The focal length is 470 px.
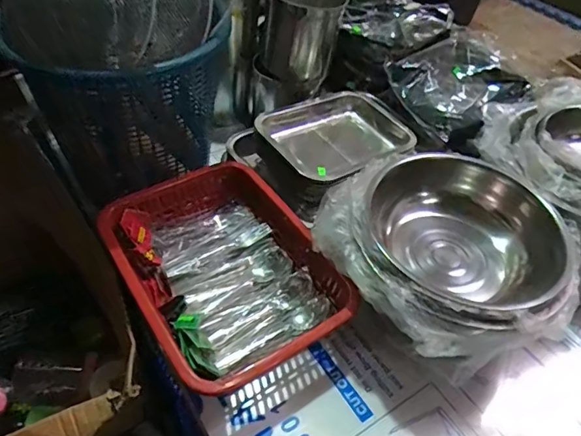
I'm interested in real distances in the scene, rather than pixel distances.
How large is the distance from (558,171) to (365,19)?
0.539 meters

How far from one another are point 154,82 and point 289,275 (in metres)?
0.320

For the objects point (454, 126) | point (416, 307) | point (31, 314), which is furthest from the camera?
point (31, 314)

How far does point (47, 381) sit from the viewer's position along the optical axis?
2.799 feet

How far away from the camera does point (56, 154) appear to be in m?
0.929

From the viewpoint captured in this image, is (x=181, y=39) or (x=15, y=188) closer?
(x=181, y=39)

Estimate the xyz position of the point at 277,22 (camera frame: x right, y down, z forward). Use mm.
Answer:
(-22, -345, 837)

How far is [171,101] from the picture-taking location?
66.6cm

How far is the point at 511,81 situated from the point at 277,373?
0.643 meters

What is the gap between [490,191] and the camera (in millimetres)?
606

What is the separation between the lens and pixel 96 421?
583 millimetres

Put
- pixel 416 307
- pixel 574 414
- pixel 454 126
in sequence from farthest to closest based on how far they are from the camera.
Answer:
pixel 454 126 → pixel 574 414 → pixel 416 307

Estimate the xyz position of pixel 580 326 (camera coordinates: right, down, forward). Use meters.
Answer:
(0.429, 0.161, 0.703)

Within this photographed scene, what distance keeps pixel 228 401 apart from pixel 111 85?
42.0 cm

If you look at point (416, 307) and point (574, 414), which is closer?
point (416, 307)

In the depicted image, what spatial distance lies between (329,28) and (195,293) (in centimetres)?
51.9

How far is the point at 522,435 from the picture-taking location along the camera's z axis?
593 millimetres

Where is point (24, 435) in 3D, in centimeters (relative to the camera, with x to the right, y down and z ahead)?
(-31.1, 25.4, 55.5)

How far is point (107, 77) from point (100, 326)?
554 mm

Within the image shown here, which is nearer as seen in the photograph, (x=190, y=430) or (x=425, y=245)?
(x=190, y=430)

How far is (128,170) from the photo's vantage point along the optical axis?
964 mm

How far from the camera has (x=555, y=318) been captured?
558mm

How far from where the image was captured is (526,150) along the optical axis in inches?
27.18
